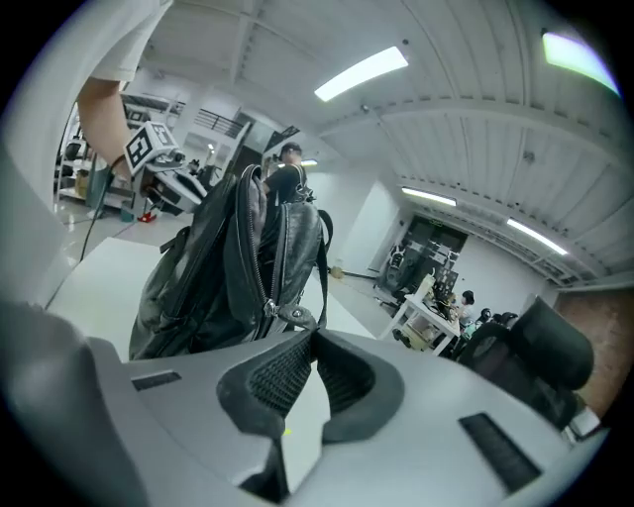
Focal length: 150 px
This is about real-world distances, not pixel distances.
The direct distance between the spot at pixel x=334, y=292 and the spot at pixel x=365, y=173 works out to 2.7m.
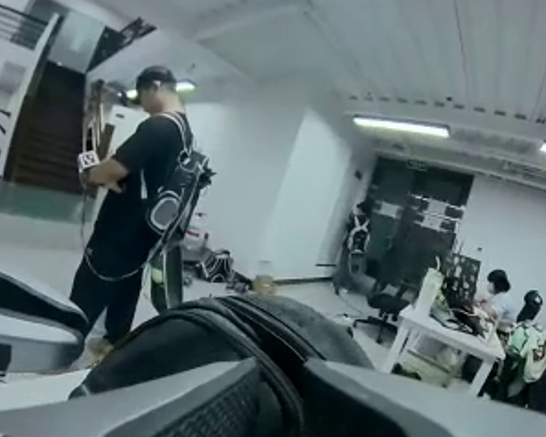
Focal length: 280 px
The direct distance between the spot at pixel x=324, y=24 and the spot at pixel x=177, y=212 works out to 2.2m.
